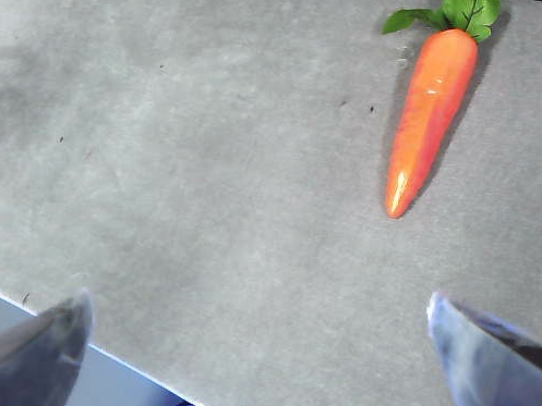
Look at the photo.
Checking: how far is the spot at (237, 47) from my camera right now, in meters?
0.458 meters.

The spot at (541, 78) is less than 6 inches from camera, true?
nope

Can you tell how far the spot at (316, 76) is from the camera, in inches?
Roughly 16.5 inches.

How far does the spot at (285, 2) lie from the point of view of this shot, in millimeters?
463 millimeters.

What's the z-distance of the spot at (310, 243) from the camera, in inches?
14.2 inches from the camera.

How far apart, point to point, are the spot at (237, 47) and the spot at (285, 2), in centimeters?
About 6.2 centimeters, straight-line.

